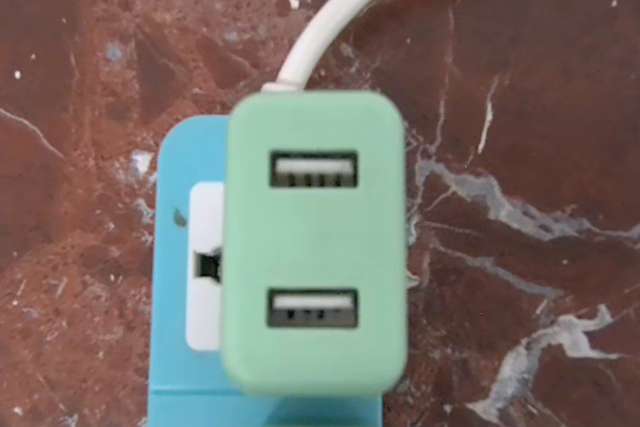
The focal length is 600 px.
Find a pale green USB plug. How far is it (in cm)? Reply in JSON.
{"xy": [312, 240], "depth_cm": 8.3}
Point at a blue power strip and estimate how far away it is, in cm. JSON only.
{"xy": [200, 404], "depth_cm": 12.6}
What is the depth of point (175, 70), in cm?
16.7
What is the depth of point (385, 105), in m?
0.086
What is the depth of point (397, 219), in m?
0.083
